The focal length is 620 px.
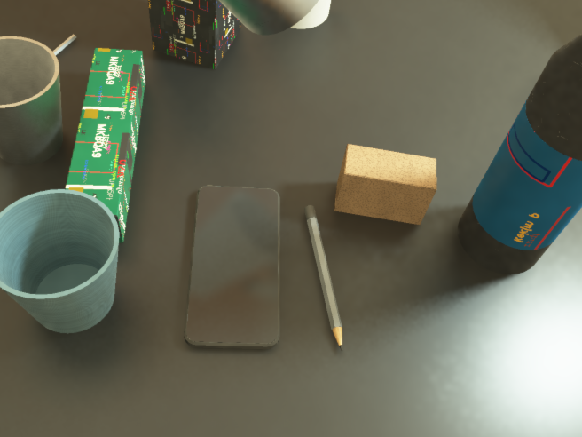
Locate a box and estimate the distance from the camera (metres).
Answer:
(385,184), 0.511 metres

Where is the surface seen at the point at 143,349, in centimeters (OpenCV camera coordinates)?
(-10.8, 9.6, 46.2)

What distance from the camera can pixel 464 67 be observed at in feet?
2.233

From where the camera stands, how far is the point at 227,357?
1.524 ft

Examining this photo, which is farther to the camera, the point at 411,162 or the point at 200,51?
the point at 200,51

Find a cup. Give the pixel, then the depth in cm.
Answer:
(56, 258), 48.0 cm

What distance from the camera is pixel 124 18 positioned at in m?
0.668

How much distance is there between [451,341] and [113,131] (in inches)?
12.79

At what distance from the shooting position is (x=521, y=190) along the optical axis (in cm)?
45.2

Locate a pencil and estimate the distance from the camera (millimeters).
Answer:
(324, 274), 503 millimeters

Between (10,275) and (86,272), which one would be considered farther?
(86,272)

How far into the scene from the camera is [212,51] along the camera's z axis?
619mm

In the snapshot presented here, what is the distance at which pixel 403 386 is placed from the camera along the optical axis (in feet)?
1.524

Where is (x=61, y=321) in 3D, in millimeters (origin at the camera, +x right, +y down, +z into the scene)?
(-158, 70, 436)

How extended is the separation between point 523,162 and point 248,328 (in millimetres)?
234

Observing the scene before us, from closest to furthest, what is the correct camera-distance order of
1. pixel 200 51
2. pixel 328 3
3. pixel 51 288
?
pixel 51 288 < pixel 200 51 < pixel 328 3

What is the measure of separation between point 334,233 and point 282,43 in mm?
245

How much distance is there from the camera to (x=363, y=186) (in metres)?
0.517

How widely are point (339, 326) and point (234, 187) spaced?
154 mm

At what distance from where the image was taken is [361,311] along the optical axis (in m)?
0.497
